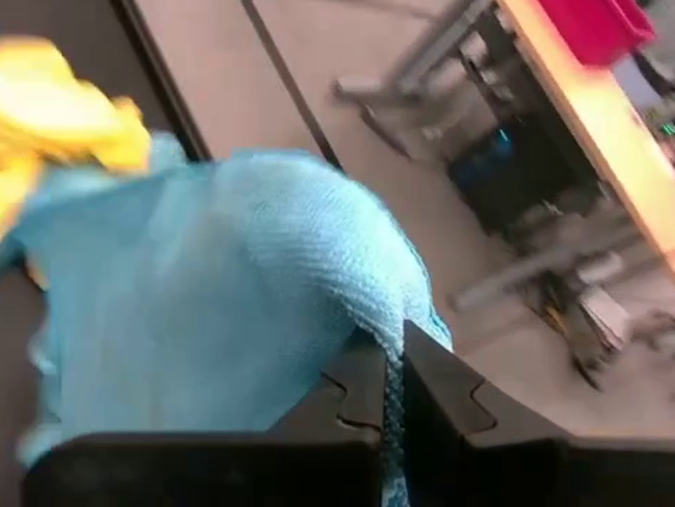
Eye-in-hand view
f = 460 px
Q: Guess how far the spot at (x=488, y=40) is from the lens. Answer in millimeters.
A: 2366 mm
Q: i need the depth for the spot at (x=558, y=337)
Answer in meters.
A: 2.527 m
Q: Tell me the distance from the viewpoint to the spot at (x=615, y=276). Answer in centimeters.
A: 261.9 cm
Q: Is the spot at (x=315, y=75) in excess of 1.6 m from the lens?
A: yep
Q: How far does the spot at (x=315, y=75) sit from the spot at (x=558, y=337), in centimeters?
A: 193.6 cm
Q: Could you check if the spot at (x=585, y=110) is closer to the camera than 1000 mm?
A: nope
